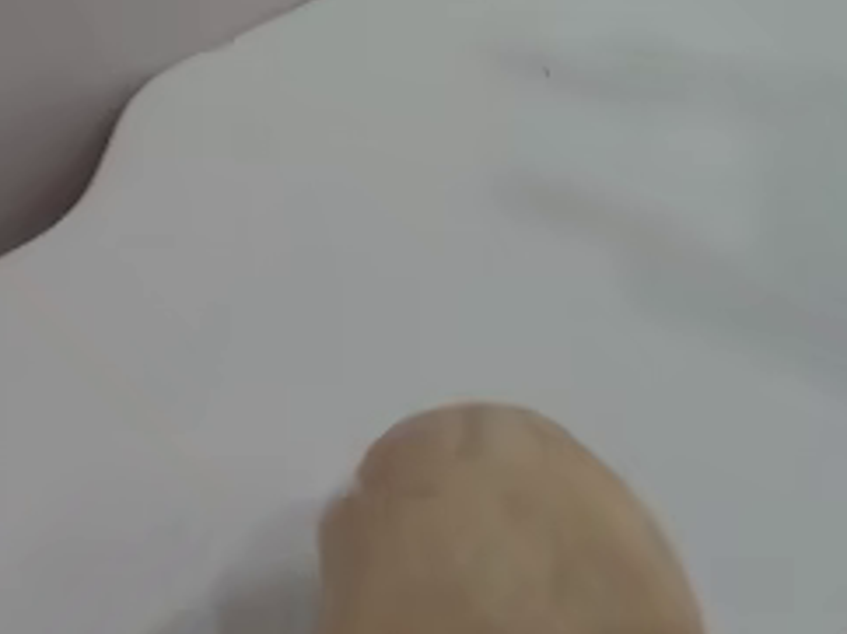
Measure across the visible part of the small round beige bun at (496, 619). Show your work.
Physical size ≈ 5.5 cm
Opposite edges: (316, 619), (701, 619)
Size in the image = 701 - 316 = 385 px
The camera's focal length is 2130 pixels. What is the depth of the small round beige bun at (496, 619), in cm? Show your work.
Depth = focal length · physical size / size in the image = 2130 · 5.5 / 385 = 30.4 cm
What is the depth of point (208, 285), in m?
0.407
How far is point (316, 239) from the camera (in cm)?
42.2
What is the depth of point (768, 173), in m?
0.463
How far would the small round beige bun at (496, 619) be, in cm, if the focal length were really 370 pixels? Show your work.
Depth = focal length · physical size / size in the image = 370 · 5.5 / 385 = 5.3 cm
